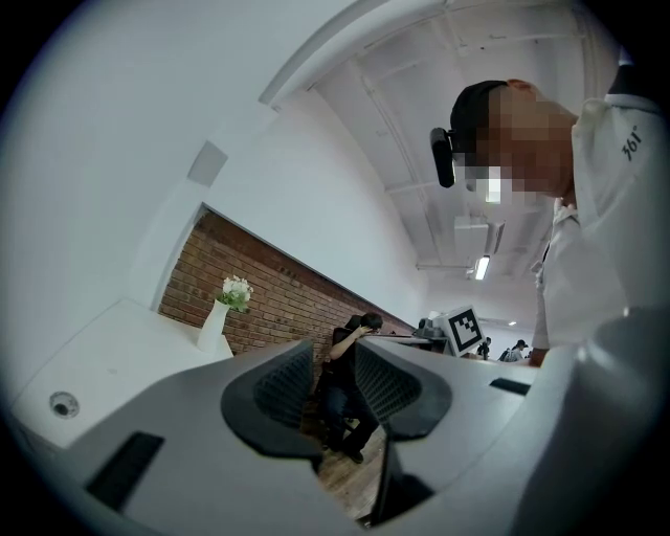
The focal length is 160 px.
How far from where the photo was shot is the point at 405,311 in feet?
10.229

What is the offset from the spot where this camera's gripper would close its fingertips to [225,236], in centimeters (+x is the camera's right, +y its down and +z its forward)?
(-74.0, -26.3, 82.8)

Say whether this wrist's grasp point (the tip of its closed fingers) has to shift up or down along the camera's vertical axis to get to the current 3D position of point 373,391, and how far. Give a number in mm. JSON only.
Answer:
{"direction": "down", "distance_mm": 30}

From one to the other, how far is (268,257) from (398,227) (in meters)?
2.204

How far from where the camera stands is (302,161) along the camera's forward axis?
1.148m

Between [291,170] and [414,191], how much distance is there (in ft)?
6.001

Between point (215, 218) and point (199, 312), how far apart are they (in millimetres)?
629

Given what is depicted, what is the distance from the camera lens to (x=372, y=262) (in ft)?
6.522

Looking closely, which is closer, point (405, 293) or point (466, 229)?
point (466, 229)

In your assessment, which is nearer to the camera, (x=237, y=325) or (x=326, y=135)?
(x=237, y=325)

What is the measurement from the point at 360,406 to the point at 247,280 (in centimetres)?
131.8

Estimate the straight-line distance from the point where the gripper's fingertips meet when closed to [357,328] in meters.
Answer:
1.512

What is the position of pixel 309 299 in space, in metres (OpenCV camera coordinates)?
(-0.240, 0.316, 1.491)

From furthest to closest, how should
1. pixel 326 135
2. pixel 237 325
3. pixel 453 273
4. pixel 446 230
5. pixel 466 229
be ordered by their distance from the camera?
pixel 453 273, pixel 446 230, pixel 466 229, pixel 326 135, pixel 237 325

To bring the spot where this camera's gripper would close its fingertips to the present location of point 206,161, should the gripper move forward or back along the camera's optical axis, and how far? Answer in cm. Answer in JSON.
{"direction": "forward", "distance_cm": 46.9}

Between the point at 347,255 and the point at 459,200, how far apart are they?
2084 millimetres

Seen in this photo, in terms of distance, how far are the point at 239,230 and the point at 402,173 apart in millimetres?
2087

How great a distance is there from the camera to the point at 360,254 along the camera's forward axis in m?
1.803

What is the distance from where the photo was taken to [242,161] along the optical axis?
82.2 centimetres

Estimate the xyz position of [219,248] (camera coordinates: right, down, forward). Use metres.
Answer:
(-0.763, -0.123, 0.916)

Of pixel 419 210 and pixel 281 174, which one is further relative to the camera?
pixel 419 210

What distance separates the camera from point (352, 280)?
1717mm

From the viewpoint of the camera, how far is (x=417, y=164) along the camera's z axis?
5.899ft

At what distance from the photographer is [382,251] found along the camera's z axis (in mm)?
2185

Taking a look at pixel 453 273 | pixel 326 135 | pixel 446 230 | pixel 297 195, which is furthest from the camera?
pixel 453 273

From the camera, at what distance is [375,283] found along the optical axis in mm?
2079

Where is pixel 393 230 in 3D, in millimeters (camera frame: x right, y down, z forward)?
(938, -580, 2414)
